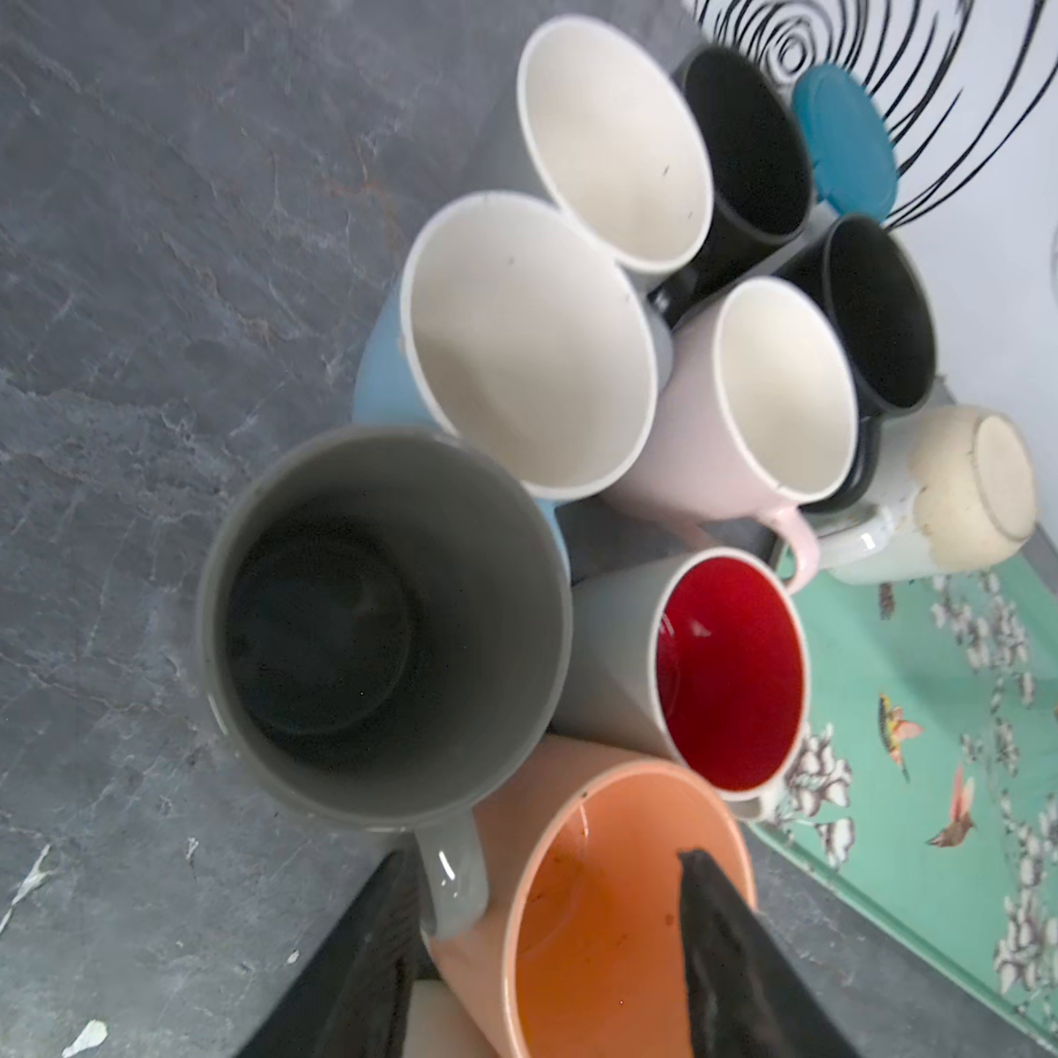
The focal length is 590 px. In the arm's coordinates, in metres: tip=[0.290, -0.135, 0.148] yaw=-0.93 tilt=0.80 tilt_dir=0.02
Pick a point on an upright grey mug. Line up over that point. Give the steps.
Upright grey mug: at (386, 622)
Going straight down, the gripper lands at: (455, 821)
Error right in the image ≈ 0.013 m (measured parallel to the ground, though from here the point appears left of the landing spot)
Error up in the image ≈ 0.041 m
Image right, in the arm's axes = (cos(yaw), sin(yaw)) = (cos(-0.93), sin(-0.93)) = (0.598, -0.802)
Image up, in the arm's axes = (-sin(yaw), cos(yaw)) = (0.802, 0.598)
Move = error right × image right + error up × image up = 0.013 × (0.598, -0.802) + 0.041 × (0.802, 0.598) = (0.041, 0.014) m
Goal = tip + move = (0.290, -0.135) + (0.041, 0.014) = (0.331, -0.121) m
Distance to move = √(0.041² + 0.014²) = 0.043 m
Lined up before the move (within 0.02 m)? 0.043 ≥ 0.02, so no
